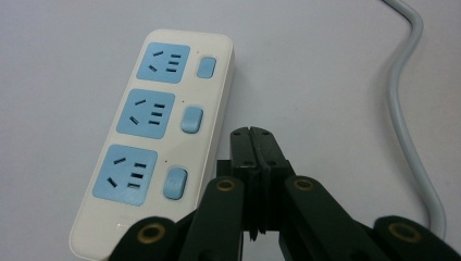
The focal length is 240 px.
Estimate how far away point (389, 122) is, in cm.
17.8
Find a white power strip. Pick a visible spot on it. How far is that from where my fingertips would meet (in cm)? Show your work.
Where the fingertips would meet: at (250, 146), depth ≈ 11.4 cm
White power strip: at (151, 177), depth ≈ 14.4 cm
Ahead = object depth - fingertip depth = 14.4 - 11.4 = 3.0 cm
Right of the fingertips ≈ -5.8 cm
Down from the fingertips ≈ 2.1 cm
Distance = sqrt(ahead^2 + right^2 + down^2) = sqrt(3.0^2 + (-5.8)^2 + 2.1^2) = 6.9 cm
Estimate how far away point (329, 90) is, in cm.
19.1
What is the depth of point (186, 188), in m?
0.140
